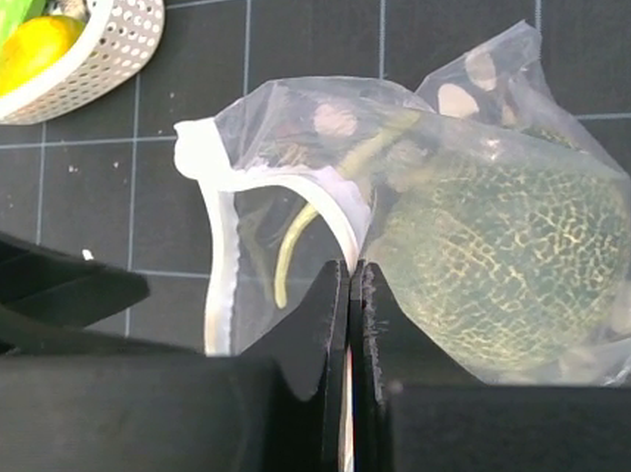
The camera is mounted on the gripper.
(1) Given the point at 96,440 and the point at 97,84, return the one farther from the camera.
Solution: point at 97,84
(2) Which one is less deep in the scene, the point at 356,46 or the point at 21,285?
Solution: point at 21,285
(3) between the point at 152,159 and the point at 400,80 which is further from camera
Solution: point at 152,159
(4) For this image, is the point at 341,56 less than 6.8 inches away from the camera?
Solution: no
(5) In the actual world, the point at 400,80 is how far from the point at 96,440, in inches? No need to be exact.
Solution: 15
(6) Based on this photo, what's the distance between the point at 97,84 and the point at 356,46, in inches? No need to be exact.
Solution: 8
